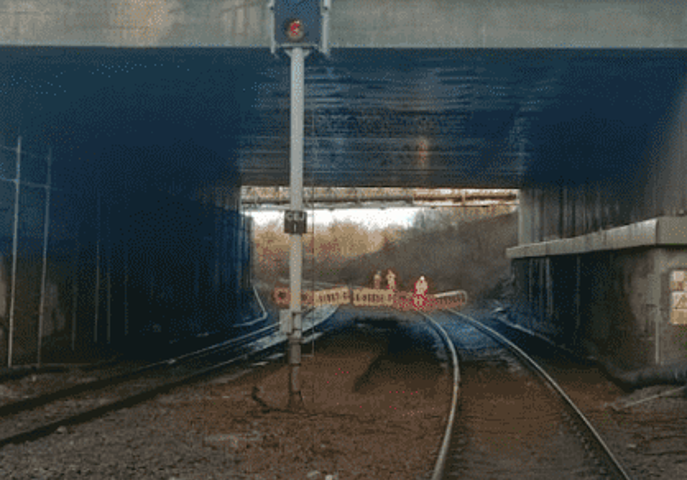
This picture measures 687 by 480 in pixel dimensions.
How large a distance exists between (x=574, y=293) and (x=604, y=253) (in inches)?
231

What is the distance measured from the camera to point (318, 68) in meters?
19.2

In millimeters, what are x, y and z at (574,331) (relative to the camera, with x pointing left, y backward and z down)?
(-5777, -30974, 2269)

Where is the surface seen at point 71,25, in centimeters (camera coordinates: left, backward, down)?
(400, -1747, -315)

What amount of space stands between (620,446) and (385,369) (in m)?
11.9

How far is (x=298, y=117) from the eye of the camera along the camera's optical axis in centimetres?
1441

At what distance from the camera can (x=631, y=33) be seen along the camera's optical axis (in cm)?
1762

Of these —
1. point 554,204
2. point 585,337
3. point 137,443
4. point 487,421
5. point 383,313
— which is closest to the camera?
point 137,443

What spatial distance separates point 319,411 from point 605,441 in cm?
362

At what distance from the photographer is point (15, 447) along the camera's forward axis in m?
11.8

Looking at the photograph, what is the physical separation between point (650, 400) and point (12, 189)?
10.9 m

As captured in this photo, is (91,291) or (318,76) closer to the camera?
(318,76)

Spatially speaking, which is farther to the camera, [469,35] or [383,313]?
[383,313]

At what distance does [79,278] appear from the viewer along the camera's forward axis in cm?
2442

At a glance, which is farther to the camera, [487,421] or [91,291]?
[91,291]

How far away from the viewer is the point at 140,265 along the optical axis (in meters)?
30.2

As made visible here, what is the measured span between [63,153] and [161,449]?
12.4m

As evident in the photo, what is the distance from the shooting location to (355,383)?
66.3 ft

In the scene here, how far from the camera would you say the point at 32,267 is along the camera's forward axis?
21.3m

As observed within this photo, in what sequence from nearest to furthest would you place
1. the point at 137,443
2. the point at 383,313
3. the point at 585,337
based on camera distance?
the point at 137,443, the point at 585,337, the point at 383,313

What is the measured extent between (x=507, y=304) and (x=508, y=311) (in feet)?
15.6

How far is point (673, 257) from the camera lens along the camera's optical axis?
18641mm

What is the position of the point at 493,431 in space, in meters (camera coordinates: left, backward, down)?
(-1.79, -14.77, 2.28)
